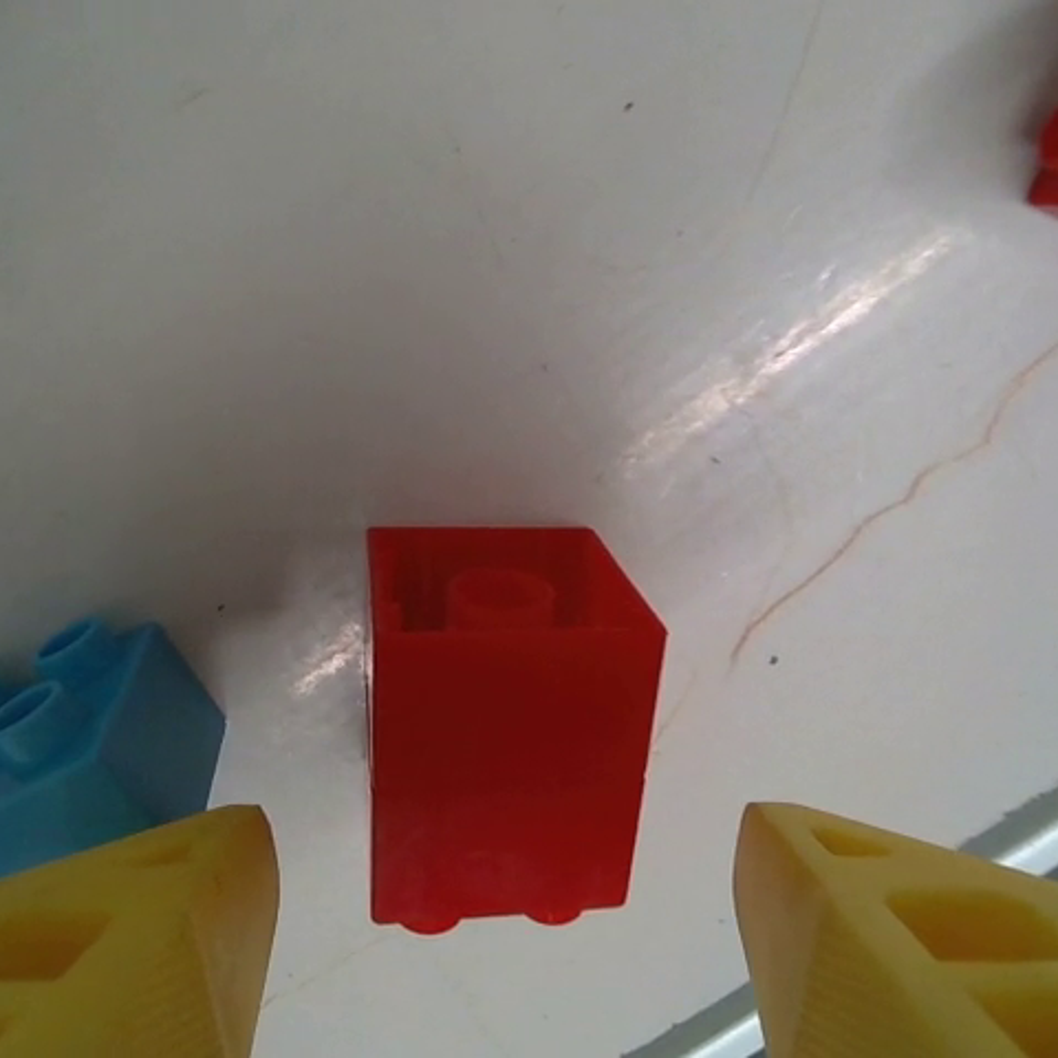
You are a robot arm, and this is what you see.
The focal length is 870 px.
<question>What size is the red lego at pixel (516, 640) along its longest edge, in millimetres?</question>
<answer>48</answer>
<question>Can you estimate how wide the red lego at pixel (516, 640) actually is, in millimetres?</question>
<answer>30</answer>
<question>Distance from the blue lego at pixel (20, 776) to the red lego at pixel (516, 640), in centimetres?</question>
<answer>5.4</answer>
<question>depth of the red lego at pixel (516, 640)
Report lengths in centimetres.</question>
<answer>9.0</answer>
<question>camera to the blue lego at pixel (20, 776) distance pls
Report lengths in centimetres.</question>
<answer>9.0</answer>
